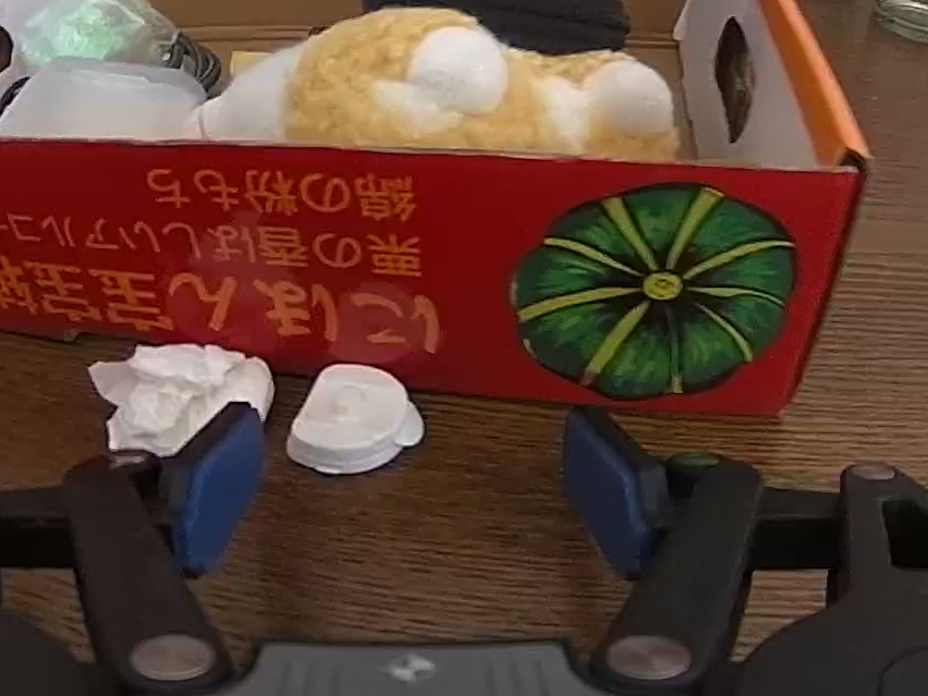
After rotating the image 180 degrees, is the crumpled white tissue on the right or left of the yellow-and-white plush toy?

right

With a horizontal ruler's zero at the left edge of the photo, which has the smaller reading, the crumpled white tissue or the yellow-and-white plush toy?

the crumpled white tissue

Which side edge of the image is the red cardboard box at [304, 269] not close to, right or left?

right

